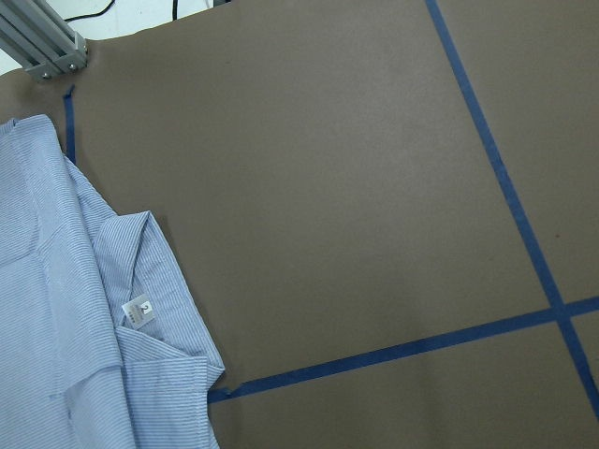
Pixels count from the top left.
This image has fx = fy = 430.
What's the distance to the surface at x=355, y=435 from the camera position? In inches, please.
I'd estimate 12.9in.
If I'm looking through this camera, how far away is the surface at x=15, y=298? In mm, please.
420mm.
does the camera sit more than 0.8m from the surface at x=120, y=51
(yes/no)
no
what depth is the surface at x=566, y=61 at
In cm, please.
Roughly 38.7cm from the viewpoint.
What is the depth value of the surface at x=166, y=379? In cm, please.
It's 35.7cm away.
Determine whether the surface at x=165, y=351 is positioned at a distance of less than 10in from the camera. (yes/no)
no
